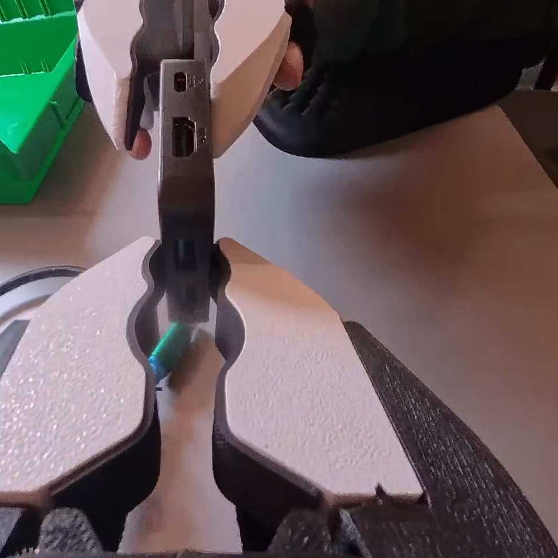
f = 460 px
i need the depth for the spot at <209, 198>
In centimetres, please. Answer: 10.3 cm
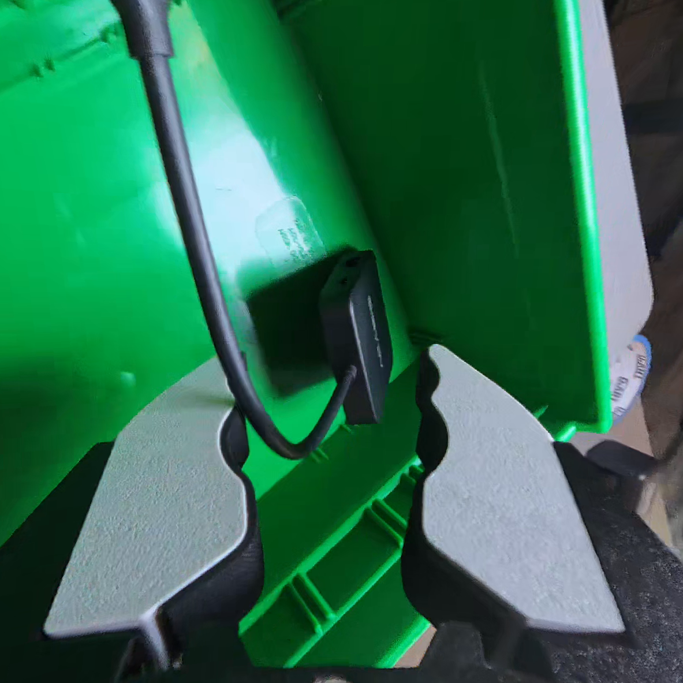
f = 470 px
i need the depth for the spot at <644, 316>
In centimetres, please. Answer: 40.4 cm
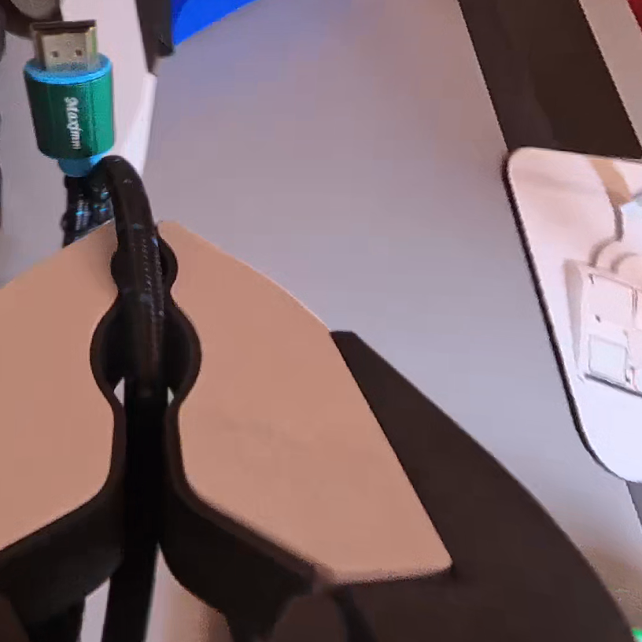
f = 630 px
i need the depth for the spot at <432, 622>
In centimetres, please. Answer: 6.7 cm
